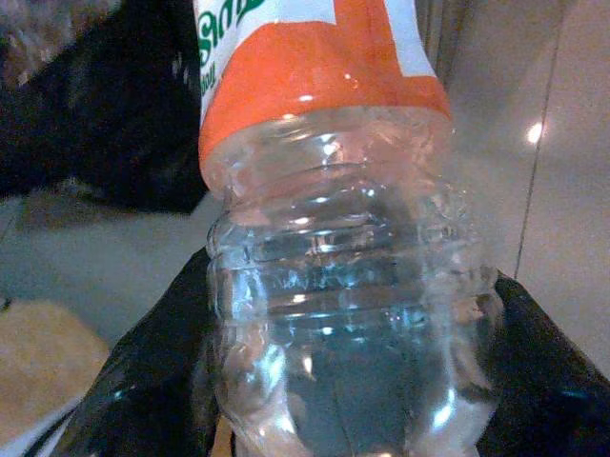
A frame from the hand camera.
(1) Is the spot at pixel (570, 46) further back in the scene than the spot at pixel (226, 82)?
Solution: yes
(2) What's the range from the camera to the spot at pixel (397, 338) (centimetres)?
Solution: 6.2 centimetres
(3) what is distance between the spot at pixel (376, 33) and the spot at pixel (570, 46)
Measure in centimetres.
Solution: 82.3 centimetres
